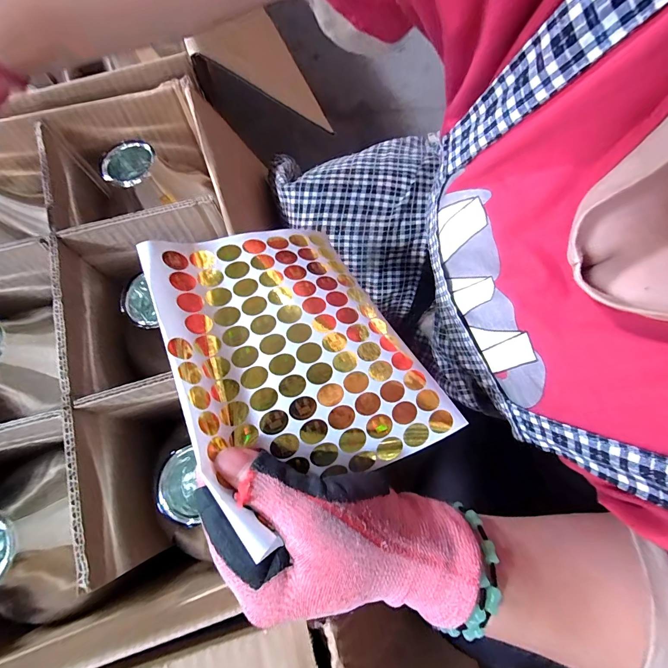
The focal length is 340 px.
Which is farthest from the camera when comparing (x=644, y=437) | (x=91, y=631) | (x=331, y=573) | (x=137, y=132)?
(x=137, y=132)

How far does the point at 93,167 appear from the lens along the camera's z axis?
38.3 cm

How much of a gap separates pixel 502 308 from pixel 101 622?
0.346m

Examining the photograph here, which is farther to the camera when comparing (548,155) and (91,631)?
(91,631)

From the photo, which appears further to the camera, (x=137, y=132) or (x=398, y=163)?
(x=137, y=132)

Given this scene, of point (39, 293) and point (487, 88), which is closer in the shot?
point (487, 88)

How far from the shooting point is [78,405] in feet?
0.781

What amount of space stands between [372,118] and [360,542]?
35.66 inches

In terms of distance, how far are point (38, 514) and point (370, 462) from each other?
255mm

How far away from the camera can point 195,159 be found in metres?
0.401

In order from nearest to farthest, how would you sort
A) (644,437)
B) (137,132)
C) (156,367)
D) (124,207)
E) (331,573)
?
(331,573) < (644,437) < (156,367) < (137,132) < (124,207)

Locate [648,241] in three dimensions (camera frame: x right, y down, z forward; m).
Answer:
(0.155, -0.046, 0.169)

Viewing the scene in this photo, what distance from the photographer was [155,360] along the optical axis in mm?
314

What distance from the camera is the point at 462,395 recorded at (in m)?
0.333

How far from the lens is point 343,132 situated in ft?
2.716

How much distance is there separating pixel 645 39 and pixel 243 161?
363 millimetres

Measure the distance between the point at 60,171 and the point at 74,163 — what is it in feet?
0.054

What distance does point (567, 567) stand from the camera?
18.1 centimetres

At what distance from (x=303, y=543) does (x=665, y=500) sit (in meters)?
0.169

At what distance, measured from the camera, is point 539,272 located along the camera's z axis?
197 mm

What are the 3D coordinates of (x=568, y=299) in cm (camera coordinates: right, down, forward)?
(12.9, -1.9, 18.8)

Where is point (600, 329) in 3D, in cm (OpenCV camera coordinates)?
(13.7, -0.2, 17.6)

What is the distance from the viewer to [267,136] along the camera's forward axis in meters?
0.786
